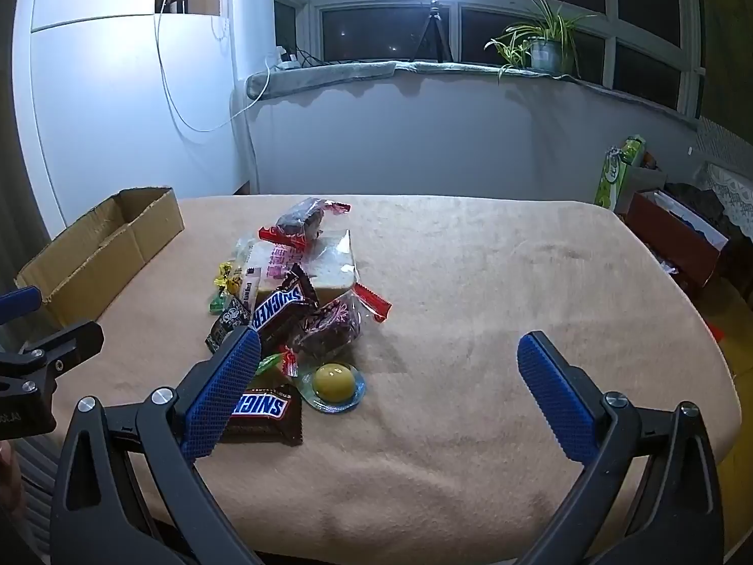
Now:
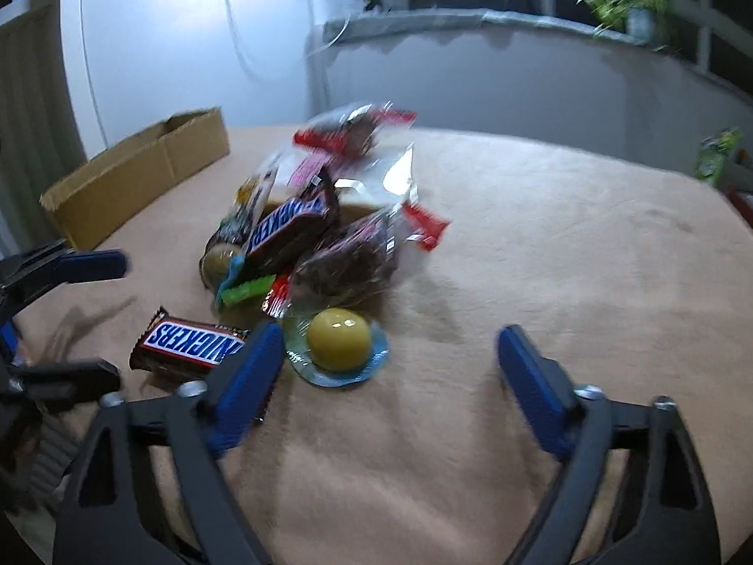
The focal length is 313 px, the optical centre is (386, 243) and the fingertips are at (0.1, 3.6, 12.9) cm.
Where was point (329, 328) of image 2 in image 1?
[327, 376]
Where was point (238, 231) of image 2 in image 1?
[238, 316]
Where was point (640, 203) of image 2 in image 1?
[535, 242]
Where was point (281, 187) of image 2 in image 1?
[264, 279]
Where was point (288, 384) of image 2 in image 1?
[310, 416]
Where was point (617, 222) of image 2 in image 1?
[515, 263]
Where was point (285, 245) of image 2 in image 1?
[280, 325]
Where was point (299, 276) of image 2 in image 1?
[299, 347]
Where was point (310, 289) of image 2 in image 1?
[307, 354]
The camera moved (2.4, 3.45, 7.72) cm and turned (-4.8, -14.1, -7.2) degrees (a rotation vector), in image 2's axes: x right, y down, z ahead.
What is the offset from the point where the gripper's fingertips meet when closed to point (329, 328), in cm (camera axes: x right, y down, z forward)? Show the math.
Match in image 1: (327, 376)
Lens distortion: too large to triangulate
Depth ≈ 11.9 cm
Right of the camera ≈ -2.3 cm
Down from the camera ≈ 3.4 cm
Offset = (right, down, depth) - fingertips = (-2.3, 3.4, 11.9) - (0.1, 3.6, 12.9) = (-2.4, -0.2, -1.0) cm
Between the fingers? maybe
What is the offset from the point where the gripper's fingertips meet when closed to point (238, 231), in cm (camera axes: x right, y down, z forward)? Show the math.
Match in image 1: (238, 316)
Lens distortion: too large to triangulate
Depth ≈ 16.5 cm
Right of the camera ≈ -8.5 cm
Down from the camera ≈ -0.7 cm
Offset = (right, down, depth) - fingertips = (-8.5, -0.7, 16.5) - (0.1, 3.6, 12.9) = (-8.6, -4.3, 3.6) cm
Between the fingers? no
